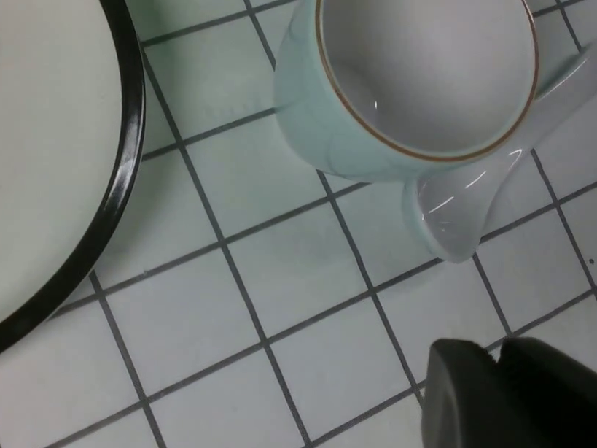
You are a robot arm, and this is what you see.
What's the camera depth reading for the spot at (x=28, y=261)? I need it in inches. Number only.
8
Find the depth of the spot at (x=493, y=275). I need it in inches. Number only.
11
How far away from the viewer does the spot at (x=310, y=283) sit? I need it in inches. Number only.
10
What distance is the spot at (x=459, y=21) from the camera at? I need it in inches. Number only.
8
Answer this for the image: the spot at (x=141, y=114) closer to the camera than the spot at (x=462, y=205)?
yes
